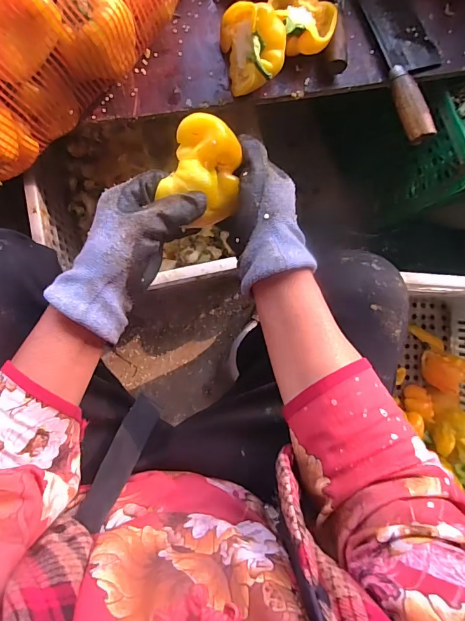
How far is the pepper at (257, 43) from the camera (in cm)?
47.6
